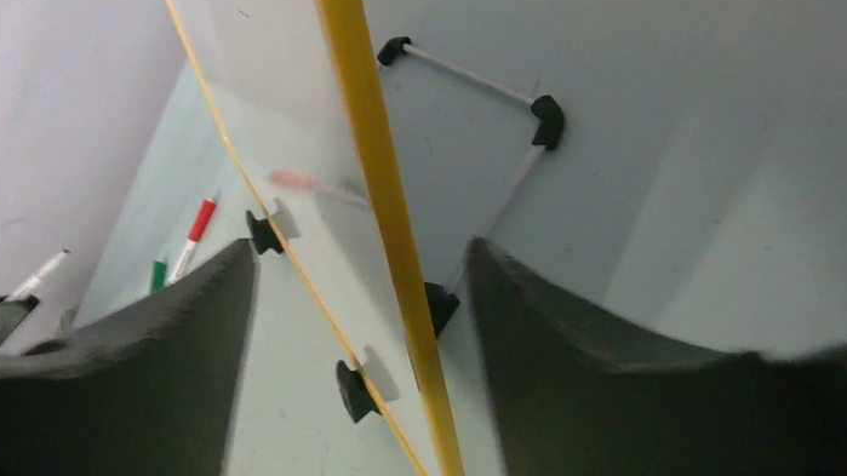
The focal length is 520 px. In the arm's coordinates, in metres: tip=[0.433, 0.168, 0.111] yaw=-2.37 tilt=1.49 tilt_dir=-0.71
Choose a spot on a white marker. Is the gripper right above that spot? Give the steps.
White marker: pixel (15, 294)
Where the gripper would land: (546, 320)
Offset right in the picture ≈ -0.387 m
Offset up in the picture ≈ 0.084 m
Picture right, in the arm's axes = (cos(yaw), sin(yaw)) = (cos(-2.37), sin(-2.37)) = (-0.717, -0.697)
Picture up, in the arm's axes = (-sin(yaw), cos(yaw)) = (0.697, -0.717)
Move = offset right × picture right + offset up × picture up = -0.387 × (-0.717, -0.697) + 0.084 × (0.697, -0.717) = (0.336, 0.210) m
New position = tip + move = (0.433, 0.168) + (0.336, 0.210) = (0.769, 0.378) m
Length of the move = √(0.336² + 0.210²) = 0.396 m
Lined up (within 0.02 m)? 0.396 ≥ 0.02, so no
